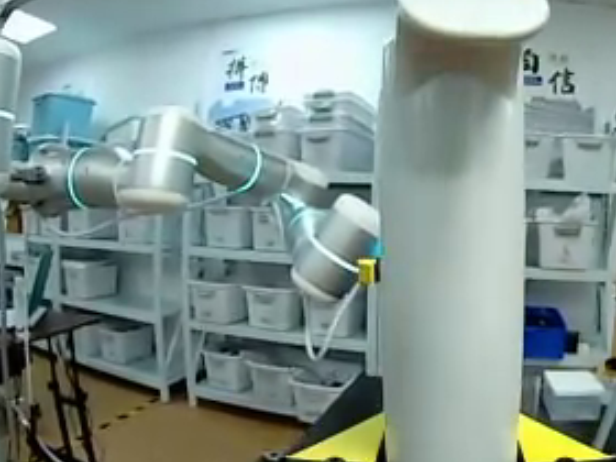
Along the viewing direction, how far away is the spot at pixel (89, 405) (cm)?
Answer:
257.8 centimetres.
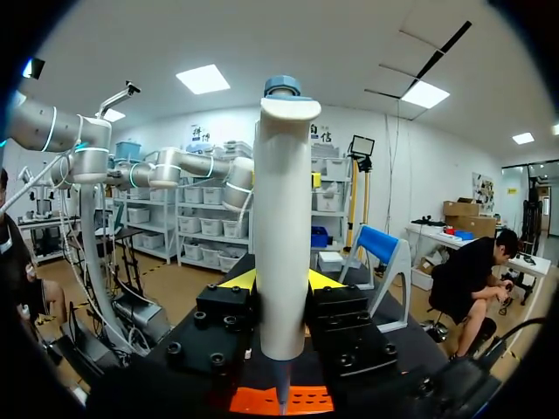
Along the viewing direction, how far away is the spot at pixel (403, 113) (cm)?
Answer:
239.8 centimetres.
